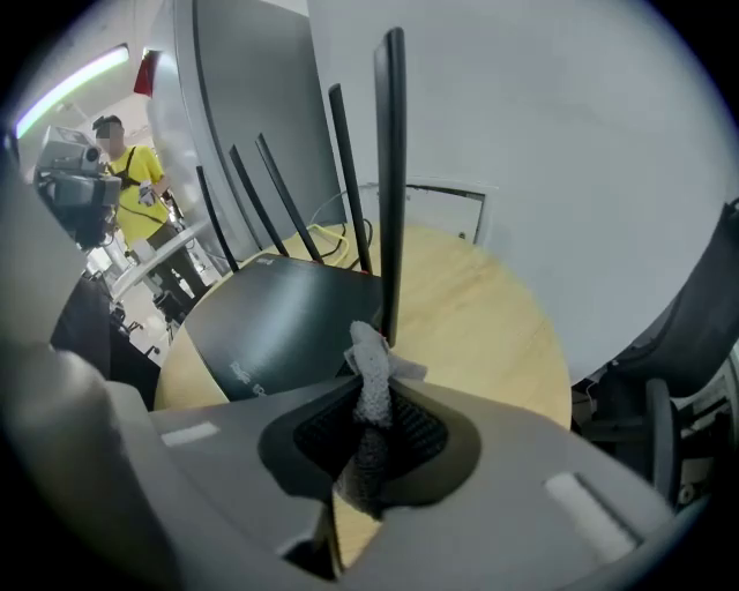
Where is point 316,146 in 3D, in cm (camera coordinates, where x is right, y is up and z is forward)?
(-20.0, 54.3, 51.7)

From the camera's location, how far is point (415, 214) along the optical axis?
38.0 centimetres

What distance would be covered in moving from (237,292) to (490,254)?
0.402 m

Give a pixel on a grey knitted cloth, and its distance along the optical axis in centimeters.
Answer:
(373, 348), 11.4 centimeters

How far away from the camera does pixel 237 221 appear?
0.362 m

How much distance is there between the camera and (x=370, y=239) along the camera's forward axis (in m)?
0.348

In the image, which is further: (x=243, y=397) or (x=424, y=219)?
(x=424, y=219)

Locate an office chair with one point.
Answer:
(682,381)

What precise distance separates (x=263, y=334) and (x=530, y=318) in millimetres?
295

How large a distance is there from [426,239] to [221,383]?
0.373m

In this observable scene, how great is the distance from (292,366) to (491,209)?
409 millimetres

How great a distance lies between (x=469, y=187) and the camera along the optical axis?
0.944 ft

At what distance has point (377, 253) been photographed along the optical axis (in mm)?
307

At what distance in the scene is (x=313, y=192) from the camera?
577 mm

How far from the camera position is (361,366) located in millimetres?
104

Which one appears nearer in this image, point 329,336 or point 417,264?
point 329,336

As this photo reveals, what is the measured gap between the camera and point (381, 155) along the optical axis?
0.066 metres

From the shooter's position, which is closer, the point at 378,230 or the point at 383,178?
the point at 383,178

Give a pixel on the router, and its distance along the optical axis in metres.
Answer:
(278, 319), 0.158 metres

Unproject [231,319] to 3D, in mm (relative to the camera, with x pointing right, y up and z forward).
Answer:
(-160, -31, 168)
